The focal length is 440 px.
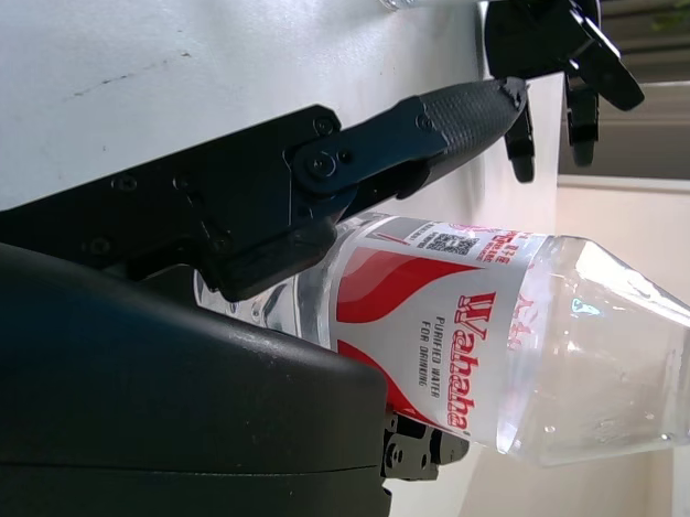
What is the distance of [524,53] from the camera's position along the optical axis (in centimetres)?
34.8

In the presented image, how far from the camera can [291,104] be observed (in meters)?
0.201

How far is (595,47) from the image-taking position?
0.316 metres

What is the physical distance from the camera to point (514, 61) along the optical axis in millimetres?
355

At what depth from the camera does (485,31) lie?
357 mm

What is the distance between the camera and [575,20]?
31.3 centimetres

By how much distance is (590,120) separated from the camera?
1.312 ft
